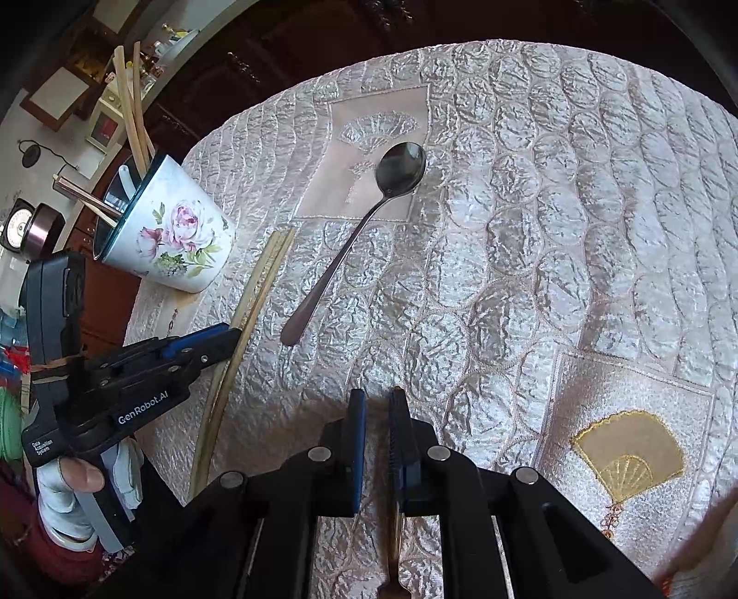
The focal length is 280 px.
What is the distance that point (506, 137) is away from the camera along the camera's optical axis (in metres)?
0.145

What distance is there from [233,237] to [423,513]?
0.911 ft

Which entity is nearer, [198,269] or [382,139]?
[382,139]

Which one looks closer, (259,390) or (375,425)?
(375,425)

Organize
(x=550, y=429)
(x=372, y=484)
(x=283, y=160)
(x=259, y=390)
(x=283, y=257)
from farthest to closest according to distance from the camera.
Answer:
1. (x=283, y=160)
2. (x=283, y=257)
3. (x=259, y=390)
4. (x=372, y=484)
5. (x=550, y=429)

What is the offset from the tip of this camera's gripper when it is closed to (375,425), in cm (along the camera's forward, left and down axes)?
(0.5, -0.1, 1.2)

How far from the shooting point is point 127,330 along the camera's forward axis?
0.334 meters

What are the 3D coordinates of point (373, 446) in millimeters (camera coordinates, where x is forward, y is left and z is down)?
(131, -1, 58)

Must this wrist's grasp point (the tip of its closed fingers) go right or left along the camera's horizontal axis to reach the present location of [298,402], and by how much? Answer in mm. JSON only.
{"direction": "left", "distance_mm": 44}

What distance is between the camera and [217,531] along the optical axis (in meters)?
0.047

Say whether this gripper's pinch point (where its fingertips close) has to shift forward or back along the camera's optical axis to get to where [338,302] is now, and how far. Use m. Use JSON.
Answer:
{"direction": "forward", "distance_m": 0.037}

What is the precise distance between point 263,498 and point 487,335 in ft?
0.366

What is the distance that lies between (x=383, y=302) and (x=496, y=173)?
110 mm

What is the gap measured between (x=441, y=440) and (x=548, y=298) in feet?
0.273

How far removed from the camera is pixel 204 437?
0.601ft

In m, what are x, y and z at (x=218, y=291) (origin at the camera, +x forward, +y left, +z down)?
(0.230, 0.140, -0.033)

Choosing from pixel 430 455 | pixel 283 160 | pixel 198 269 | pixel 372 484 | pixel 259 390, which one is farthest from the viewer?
pixel 283 160

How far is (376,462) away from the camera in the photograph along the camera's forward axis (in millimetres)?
127

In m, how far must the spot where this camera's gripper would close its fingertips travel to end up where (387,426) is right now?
0.013

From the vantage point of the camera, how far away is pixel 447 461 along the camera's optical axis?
0.075 metres

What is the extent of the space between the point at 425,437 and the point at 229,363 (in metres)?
0.162

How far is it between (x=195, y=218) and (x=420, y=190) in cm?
19.0

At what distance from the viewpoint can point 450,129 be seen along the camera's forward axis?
16.4cm

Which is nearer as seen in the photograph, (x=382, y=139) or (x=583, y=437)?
(x=583, y=437)

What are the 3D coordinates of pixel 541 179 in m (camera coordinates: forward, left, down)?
(0.132, -0.103, -0.090)

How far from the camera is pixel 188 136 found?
2.346 ft

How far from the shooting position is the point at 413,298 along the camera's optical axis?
14.6 centimetres
